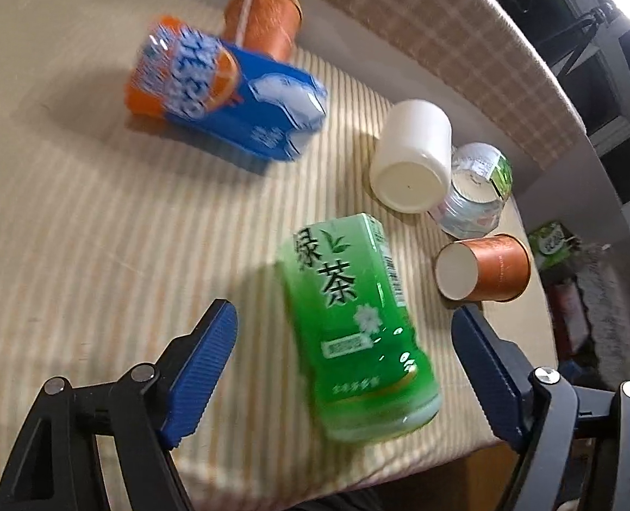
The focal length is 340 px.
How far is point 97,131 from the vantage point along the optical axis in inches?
6.51

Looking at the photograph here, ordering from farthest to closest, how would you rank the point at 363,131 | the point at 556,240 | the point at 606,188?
the point at 556,240, the point at 606,188, the point at 363,131

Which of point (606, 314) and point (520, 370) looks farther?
point (606, 314)

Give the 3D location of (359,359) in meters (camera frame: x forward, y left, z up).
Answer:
(0.152, -0.020, -0.050)

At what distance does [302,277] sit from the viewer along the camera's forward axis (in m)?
0.17

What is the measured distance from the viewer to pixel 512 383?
7.1cm

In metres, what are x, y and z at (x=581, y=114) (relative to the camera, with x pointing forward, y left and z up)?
(1.282, -1.469, 0.742)

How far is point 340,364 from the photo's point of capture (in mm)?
155

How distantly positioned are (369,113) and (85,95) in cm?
29.5

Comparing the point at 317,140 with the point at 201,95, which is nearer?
the point at 201,95

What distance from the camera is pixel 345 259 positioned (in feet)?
0.55

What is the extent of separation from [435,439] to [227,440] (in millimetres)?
163

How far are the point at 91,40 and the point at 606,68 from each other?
6.204 ft

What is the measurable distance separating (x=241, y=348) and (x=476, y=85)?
44.6 cm

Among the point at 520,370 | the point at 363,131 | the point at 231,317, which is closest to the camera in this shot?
the point at 520,370

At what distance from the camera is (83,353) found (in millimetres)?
127

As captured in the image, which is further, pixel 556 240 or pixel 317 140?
pixel 556 240

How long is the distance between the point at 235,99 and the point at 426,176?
0.16 metres

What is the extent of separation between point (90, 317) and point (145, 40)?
14.9 cm

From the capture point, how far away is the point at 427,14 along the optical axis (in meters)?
0.29

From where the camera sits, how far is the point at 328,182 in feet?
0.87

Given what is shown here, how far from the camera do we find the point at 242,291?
0.19 metres

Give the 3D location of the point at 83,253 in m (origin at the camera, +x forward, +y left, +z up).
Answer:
(0.143, 0.120, -0.003)
